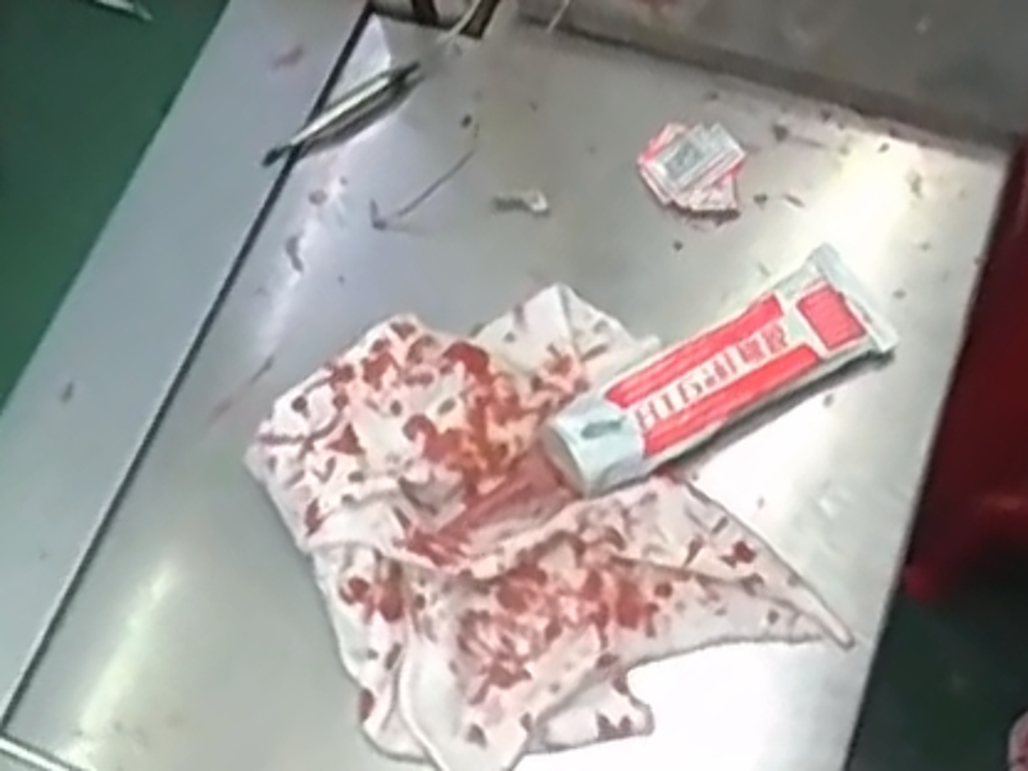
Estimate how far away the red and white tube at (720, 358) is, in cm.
42.0
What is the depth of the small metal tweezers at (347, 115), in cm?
47.7
